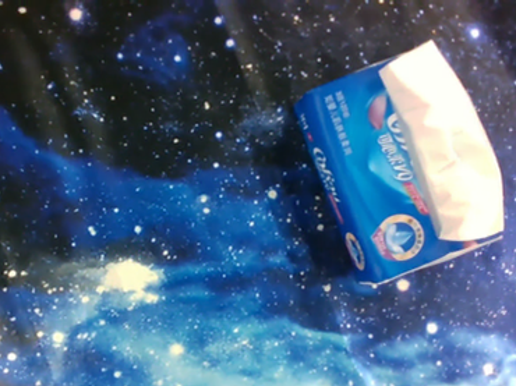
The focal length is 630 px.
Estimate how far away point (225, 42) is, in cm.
45.8
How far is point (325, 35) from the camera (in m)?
0.464
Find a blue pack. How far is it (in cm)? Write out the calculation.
Pixel: (346, 113)
Edge pixels: (354, 72), (432, 263)
Apparent size = sqrt((432 - 354)^2 + (263 - 72)^2) = 206 px
Physical size: about 13.6 cm
Distance from the camera = focal length * physical size / apparent size = 630 * 13.6 / 206 = 41.6 cm
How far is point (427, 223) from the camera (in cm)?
41.7
